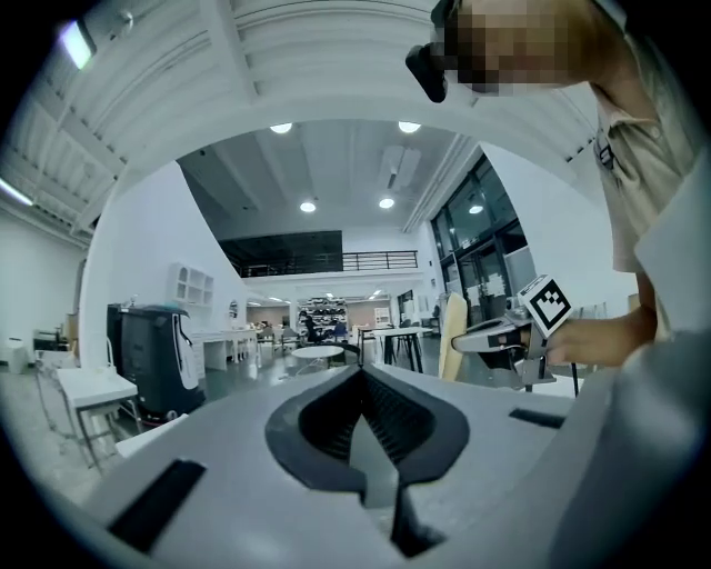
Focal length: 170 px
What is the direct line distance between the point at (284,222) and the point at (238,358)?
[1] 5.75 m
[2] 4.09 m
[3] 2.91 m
[1]
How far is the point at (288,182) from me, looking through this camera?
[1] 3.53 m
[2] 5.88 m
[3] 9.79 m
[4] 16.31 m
[2]
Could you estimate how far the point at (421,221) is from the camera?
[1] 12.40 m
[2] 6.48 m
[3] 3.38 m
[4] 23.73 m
[2]
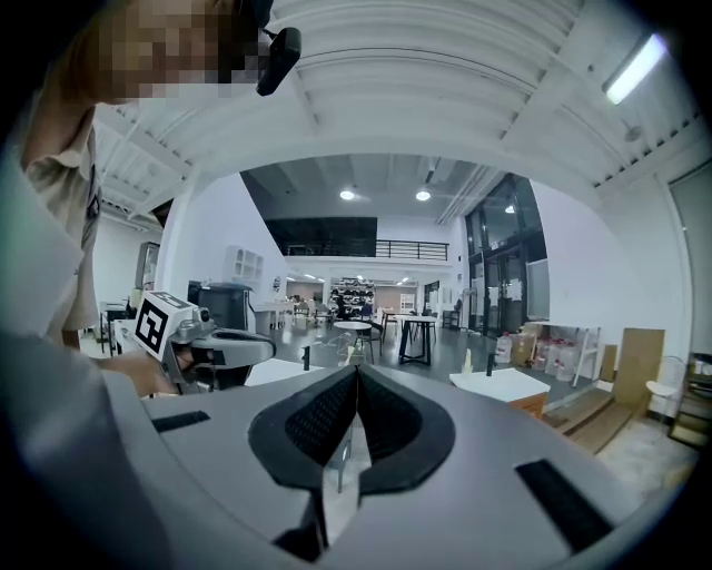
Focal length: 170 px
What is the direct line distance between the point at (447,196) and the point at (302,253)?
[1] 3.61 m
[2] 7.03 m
[2]
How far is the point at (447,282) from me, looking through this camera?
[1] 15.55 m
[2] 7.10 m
[2]
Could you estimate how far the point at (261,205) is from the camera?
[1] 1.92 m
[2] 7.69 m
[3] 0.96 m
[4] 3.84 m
[2]
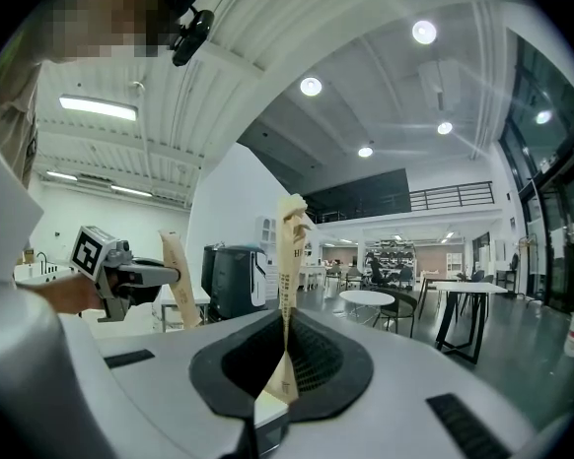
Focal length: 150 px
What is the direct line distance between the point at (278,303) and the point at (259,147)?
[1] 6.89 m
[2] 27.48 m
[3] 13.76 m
[1]
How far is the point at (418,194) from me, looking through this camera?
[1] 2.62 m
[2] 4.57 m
[2]
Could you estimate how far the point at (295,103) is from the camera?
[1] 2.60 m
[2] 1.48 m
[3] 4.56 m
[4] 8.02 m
[3]
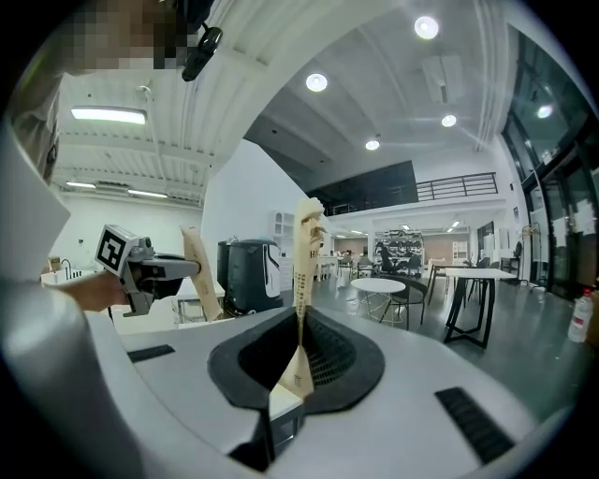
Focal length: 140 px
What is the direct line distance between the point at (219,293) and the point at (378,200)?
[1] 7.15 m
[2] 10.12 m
[1]
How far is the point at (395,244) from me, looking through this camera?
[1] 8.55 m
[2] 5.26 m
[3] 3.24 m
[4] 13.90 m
[2]
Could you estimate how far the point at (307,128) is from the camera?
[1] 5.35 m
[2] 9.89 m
[1]
